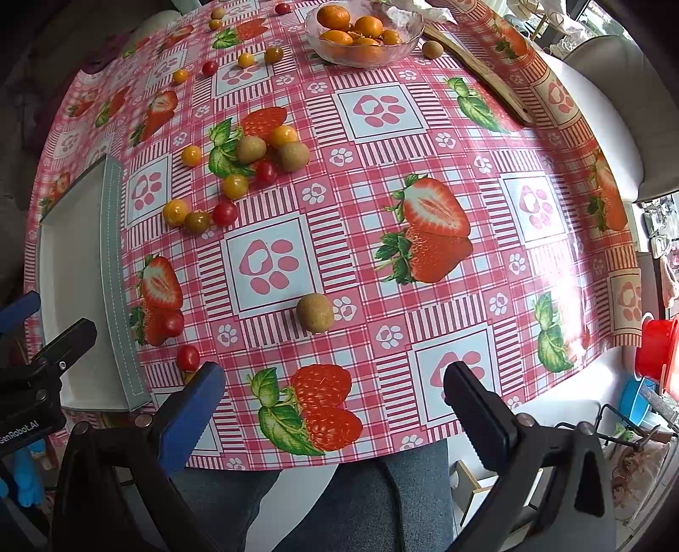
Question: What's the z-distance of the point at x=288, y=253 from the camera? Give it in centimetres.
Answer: 20.1 centimetres

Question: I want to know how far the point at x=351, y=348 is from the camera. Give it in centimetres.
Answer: 19.4 centimetres

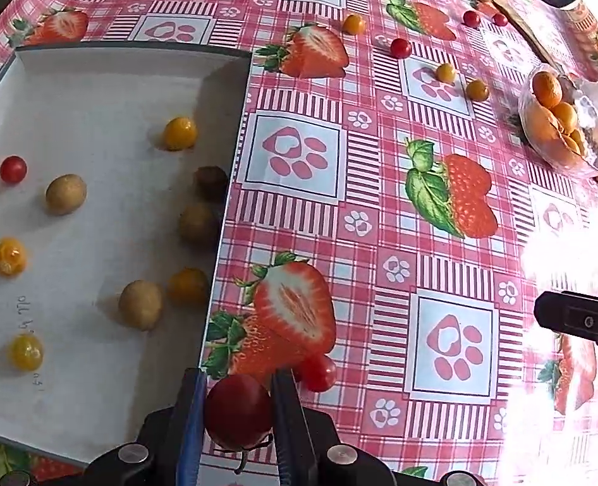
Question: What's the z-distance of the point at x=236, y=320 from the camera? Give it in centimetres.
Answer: 22.8 centimetres

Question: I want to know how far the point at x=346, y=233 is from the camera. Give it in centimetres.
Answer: 26.3 centimetres

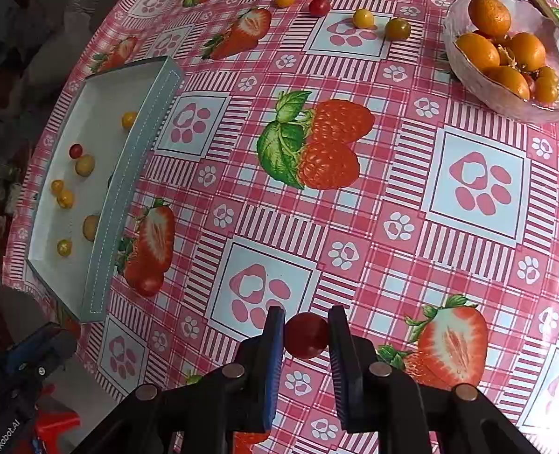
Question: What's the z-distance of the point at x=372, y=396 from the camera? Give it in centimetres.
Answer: 6.6 centimetres

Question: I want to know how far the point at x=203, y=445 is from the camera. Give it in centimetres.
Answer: 4.6 centimetres

